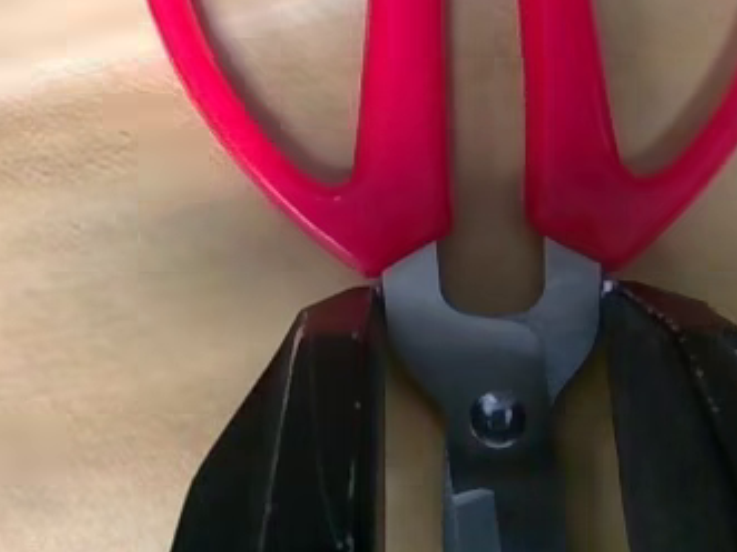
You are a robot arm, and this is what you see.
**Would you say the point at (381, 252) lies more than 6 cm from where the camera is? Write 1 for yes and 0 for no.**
1

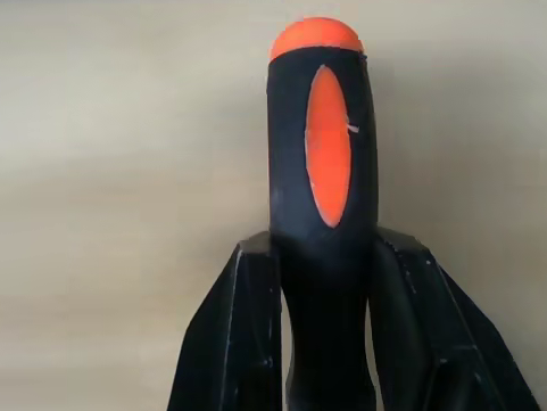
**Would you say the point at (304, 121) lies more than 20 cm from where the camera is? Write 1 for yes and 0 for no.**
0

